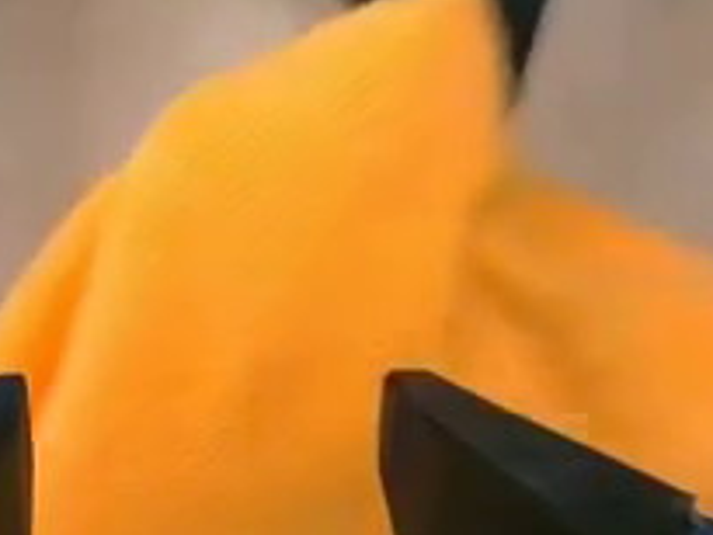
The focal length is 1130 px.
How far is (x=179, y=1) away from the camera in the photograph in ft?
1.593

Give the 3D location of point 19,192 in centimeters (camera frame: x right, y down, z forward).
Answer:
(-12.4, -2.7, 40.1)

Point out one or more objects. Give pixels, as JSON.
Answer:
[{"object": "towel", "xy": [370, 303]}]

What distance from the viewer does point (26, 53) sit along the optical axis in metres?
0.463

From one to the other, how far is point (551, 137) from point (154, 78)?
0.500ft

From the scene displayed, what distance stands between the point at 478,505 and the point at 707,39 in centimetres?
39.8

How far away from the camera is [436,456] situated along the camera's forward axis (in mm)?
95

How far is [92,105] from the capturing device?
0.436 m

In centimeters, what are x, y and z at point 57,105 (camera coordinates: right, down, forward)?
(-11.9, -6.5, 43.7)

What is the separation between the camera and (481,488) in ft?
0.286

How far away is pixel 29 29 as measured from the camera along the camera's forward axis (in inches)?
18.71

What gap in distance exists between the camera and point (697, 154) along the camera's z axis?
410mm

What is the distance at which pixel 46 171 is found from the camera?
410 millimetres
